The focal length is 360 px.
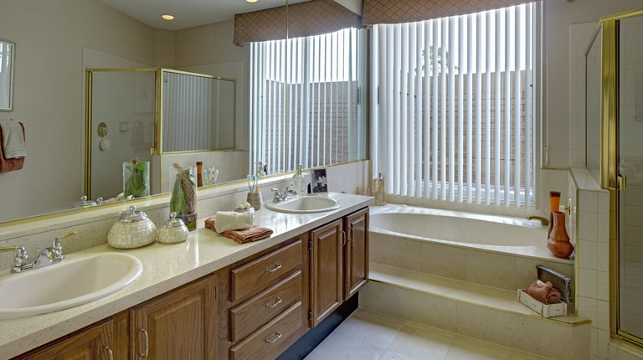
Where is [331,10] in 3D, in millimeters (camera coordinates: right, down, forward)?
(83, -1461, 3141)

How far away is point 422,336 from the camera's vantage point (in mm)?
2336

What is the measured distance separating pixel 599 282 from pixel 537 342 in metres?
0.48

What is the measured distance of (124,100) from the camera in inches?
60.3

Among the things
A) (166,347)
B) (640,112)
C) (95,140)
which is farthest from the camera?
(640,112)

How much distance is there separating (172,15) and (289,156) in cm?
127

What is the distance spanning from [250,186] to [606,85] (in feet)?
6.71

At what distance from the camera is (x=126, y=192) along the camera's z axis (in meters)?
1.61

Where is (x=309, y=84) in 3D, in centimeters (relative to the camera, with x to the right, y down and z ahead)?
(-10, -78, 300)

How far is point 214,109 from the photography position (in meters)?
2.01

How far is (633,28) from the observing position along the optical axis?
74.4 inches

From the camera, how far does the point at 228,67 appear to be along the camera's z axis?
6.73 ft

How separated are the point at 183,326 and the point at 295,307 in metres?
0.68

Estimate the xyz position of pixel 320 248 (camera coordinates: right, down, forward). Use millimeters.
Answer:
(-7, 368, 1967)

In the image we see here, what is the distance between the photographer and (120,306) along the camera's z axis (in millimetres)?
996

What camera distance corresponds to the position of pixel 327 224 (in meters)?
2.03

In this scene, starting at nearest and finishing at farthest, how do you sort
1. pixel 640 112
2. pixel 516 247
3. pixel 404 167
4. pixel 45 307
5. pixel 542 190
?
pixel 45 307 → pixel 640 112 → pixel 516 247 → pixel 542 190 → pixel 404 167

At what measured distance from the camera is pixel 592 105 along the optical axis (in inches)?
99.2

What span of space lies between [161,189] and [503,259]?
2.19 m

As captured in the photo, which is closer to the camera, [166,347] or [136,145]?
[166,347]

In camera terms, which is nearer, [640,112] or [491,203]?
[640,112]

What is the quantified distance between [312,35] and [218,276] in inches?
88.7

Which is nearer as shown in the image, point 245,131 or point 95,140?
point 95,140
